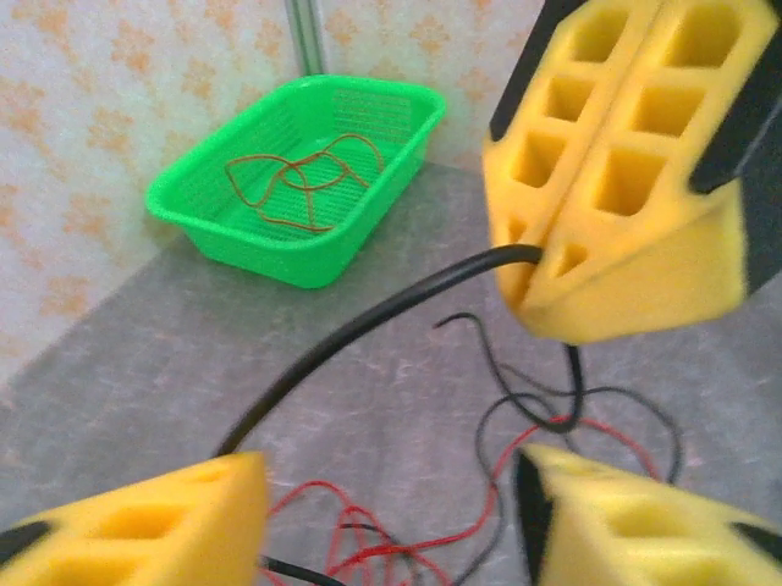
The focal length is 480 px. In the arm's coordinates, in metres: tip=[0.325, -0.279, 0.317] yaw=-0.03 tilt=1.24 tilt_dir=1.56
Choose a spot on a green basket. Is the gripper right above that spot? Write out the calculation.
Green basket: pixel (306, 269)
Going straight down, the gripper lands: below the picture
Offset right in the picture: about -0.106 m
Offset up in the picture: about 0.338 m
Picture right, in the arm's axes = (cos(yaw), sin(yaw)) = (cos(-0.03), sin(-0.03)) = (1.000, -0.030)
Picture up, in the arm's axes = (-sin(yaw), cos(yaw)) = (0.030, 1.000)
Move = offset right * picture right + offset up * picture up = -0.106 * (1.000, -0.030) + 0.338 * (0.030, 1.000) = (-0.096, 0.341) m
New position = tip + move = (0.325, -0.279) + (-0.096, 0.341) = (0.229, 0.062) m
Distance to move = sqrt((-0.096)^2 + 0.341^2) = 0.354 m
Lined up (within 0.02 m)? 0.354 >= 0.02, so no
